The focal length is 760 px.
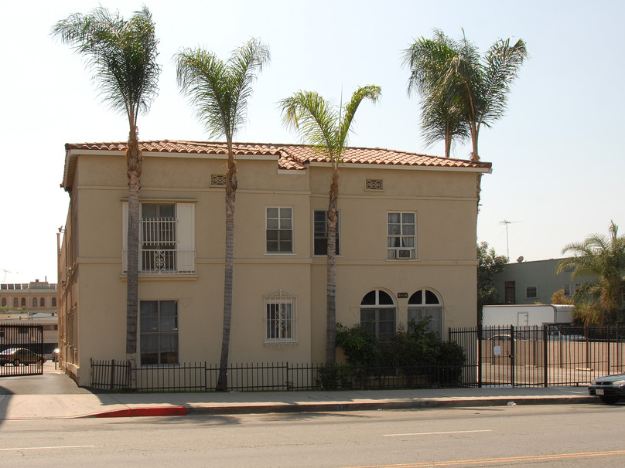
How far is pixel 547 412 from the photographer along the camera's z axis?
707 inches

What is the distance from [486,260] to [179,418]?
154 ft

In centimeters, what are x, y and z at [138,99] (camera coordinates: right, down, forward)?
(-491, -382, 2143)

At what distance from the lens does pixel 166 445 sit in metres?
11.7

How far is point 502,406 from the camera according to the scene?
778 inches

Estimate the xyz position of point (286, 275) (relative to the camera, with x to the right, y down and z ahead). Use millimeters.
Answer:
(-804, 1279, 23601)

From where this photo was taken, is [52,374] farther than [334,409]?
Yes

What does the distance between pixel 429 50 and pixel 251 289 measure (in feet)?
39.3

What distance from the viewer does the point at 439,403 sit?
64.1 ft

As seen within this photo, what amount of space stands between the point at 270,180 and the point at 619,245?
23005 mm

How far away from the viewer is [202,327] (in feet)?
74.4

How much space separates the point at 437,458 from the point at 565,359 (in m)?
22.4

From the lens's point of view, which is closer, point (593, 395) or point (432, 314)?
point (593, 395)

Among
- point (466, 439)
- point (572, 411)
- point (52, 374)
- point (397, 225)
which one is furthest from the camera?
point (52, 374)

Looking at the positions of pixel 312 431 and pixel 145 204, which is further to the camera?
pixel 145 204

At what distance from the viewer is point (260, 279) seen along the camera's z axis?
23.4 metres

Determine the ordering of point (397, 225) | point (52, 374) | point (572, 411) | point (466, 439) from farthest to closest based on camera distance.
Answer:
point (52, 374) > point (397, 225) > point (572, 411) > point (466, 439)

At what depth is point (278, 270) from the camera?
23514 millimetres

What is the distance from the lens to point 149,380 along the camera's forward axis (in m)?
21.8

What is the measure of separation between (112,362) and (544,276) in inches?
1670

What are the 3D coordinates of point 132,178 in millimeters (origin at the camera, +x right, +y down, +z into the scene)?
(-5012, -1564, 21121)

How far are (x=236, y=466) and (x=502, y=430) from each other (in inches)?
233

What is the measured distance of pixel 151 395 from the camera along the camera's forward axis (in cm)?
2011
